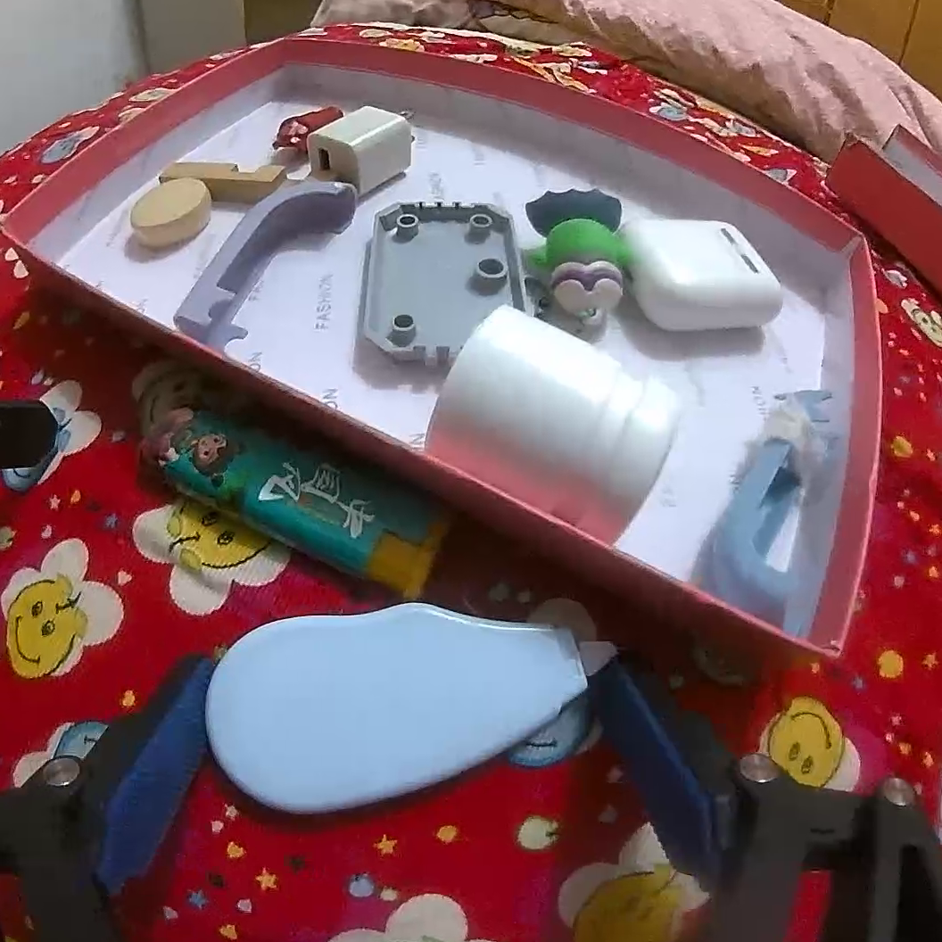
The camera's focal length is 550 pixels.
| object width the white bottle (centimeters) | 4.2 |
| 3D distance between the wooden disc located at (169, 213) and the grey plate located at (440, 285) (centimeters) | 10.1 |
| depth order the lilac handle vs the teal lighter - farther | lilac handle |
